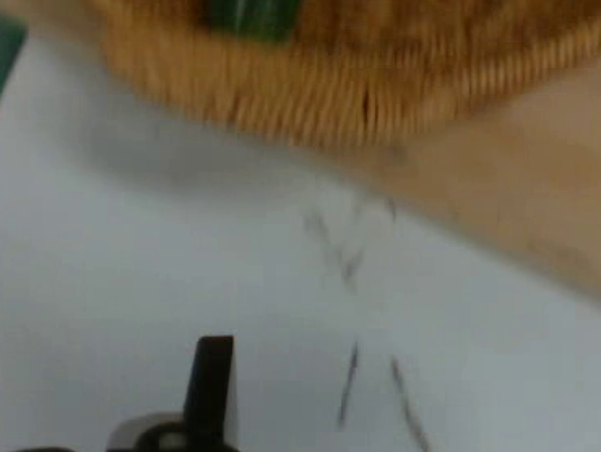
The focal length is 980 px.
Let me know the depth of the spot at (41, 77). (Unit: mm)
401 millimeters

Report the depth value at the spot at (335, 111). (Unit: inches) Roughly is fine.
13 inches

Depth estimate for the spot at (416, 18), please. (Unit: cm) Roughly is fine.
37 centimeters

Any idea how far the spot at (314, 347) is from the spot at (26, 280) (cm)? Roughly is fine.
11 centimeters

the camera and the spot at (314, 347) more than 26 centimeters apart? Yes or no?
yes

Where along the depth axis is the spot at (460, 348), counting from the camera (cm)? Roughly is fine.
35 centimeters

